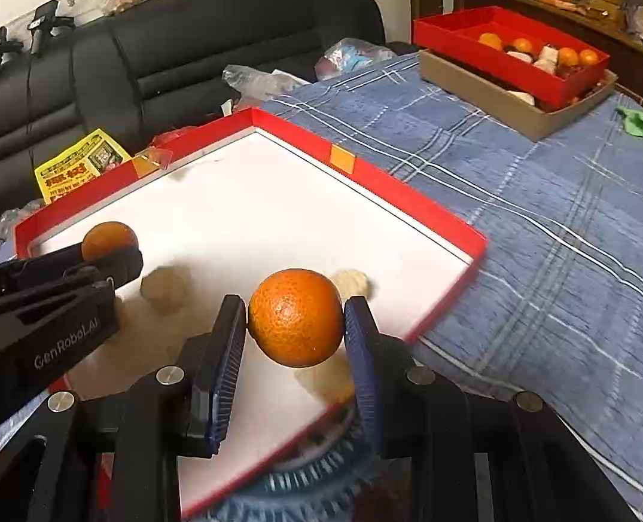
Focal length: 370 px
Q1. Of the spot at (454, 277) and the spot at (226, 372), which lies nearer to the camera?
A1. spot at (226, 372)

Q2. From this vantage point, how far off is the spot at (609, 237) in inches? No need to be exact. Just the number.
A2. 10

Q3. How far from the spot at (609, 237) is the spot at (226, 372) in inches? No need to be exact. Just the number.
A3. 12

